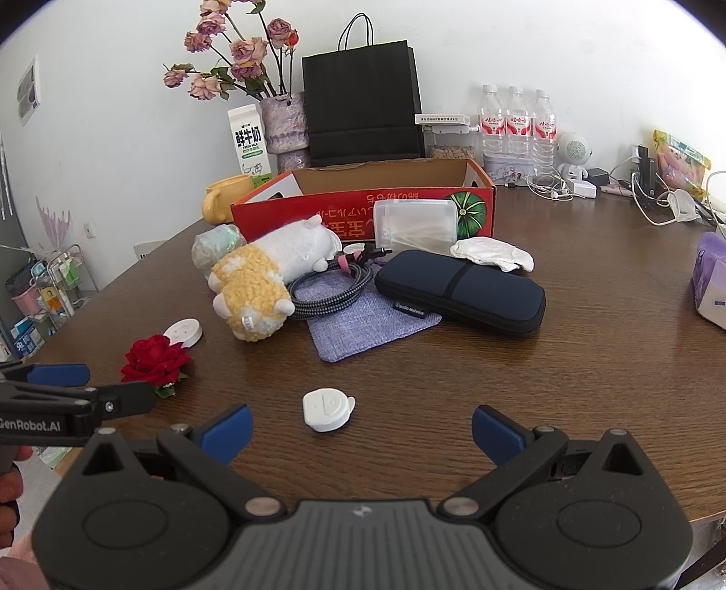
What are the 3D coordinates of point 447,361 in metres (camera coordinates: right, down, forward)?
(0.059, 0.023, 0.233)

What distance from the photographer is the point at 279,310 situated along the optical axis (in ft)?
0.812

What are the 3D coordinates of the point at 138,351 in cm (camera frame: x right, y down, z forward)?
(-17.8, 1.9, 22.4)

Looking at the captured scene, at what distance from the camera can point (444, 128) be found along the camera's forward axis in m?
0.583

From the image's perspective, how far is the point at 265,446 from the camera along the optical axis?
0.190 metres

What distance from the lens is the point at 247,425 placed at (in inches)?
4.71

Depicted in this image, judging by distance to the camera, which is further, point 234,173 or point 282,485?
point 234,173

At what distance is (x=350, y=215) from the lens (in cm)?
38.4

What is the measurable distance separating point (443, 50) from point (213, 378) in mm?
822

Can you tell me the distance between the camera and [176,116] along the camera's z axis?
0.821 meters

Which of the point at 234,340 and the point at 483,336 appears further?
the point at 234,340

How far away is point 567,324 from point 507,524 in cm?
24.9

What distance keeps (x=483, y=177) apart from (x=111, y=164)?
142.4cm

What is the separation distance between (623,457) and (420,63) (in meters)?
0.857

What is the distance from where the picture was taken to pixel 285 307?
247 mm

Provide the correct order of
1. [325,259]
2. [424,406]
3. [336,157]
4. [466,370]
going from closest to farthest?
[424,406]
[466,370]
[325,259]
[336,157]

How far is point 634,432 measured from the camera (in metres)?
0.156

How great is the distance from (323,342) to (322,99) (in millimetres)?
654

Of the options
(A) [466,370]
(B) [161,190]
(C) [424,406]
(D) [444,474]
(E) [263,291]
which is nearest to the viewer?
(D) [444,474]

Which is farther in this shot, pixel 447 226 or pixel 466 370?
pixel 447 226

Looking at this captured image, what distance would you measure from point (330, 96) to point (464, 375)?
2.299 feet

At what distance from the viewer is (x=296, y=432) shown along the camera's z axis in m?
0.197

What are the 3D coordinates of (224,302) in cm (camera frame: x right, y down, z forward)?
(-10.6, -1.9, 24.2)
